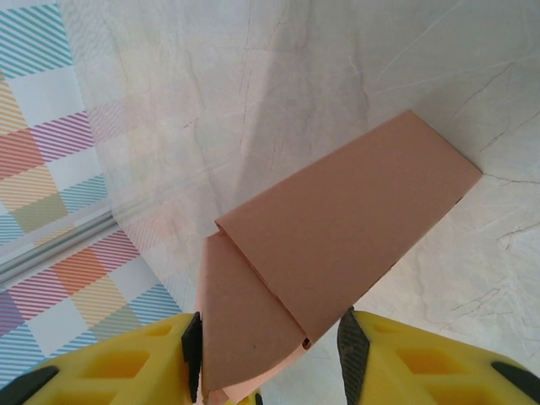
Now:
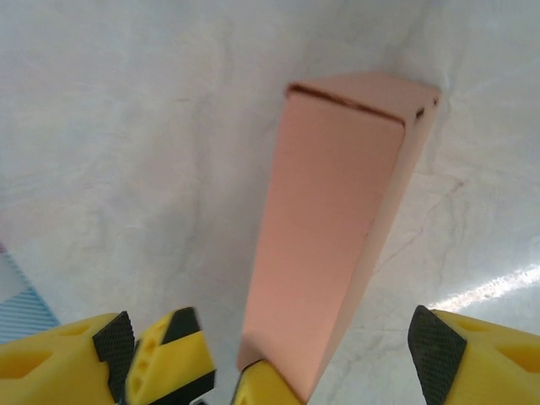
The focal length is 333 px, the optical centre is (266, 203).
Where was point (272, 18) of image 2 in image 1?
[211, 42]
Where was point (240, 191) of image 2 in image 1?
[242, 201]
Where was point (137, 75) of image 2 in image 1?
[155, 111]
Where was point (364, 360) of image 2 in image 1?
hidden
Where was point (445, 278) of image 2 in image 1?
[425, 285]
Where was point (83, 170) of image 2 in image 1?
[154, 191]
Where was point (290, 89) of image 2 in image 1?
moved
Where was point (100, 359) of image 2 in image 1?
on the gripper
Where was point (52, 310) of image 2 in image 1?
[174, 299]
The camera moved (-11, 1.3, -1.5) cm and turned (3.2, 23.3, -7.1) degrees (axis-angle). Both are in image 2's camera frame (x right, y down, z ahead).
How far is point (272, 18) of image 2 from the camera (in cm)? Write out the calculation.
In image 1: (211, 42)
Lens distortion: small
With the camera's turn undone = (211, 42) rotated by (-3.2, -23.3, 7.1) degrees = (81, 27)
Disparity in x = 81 − 272 = -191 px
Pixels from centre = 81 − 266 = -185 px
Depth = (focal length × move right − pixels from centre × move ahead) ÷ disparity = (333 × (-11) − (-185) × (-1.5)) ÷ (-191) = (-3663 − 277.5) ÷ (-191) = -3940.5 ÷ (-191) = 20.6 cm
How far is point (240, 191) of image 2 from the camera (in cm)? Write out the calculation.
In image 1: (242, 201)
Lens distortion: small
With the camera's turn undone = (242, 201) rotated by (-3.2, -23.3, 7.1) degrees = (93, 208)
Disparity in x = 93 − 240 = -147 px
Pixels from centre = 93 − 266 = -173 px
Depth = (focal length × move right − pixels from centre × move ahead) ÷ disparity = (333 × (-11) − (-173) × (-1.5)) ÷ (-147) = (-3663 − 259.5) ÷ (-147) = -3922.5 ÷ (-147) = 26.7 cm
